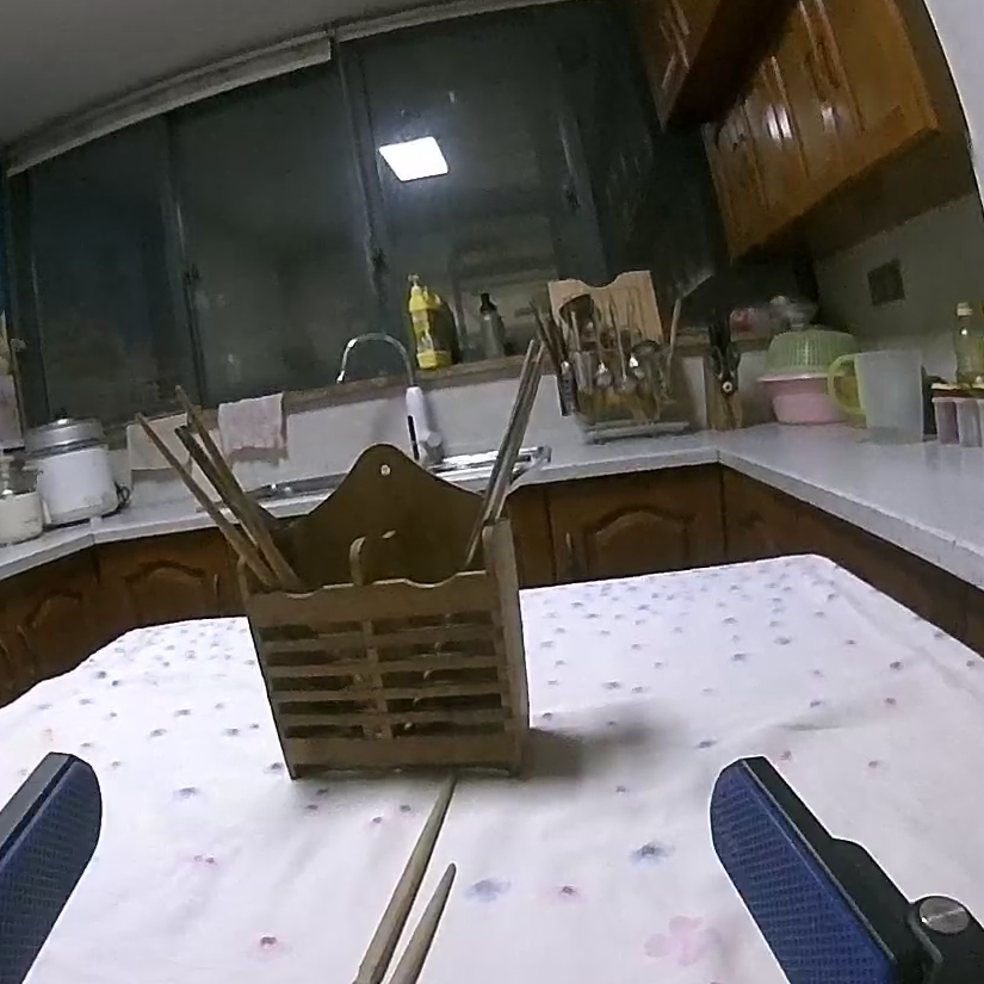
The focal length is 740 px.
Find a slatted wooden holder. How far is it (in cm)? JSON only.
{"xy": [395, 673], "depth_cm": 39.7}
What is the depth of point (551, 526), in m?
1.45
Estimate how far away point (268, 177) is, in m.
2.15
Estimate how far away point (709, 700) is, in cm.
42.4
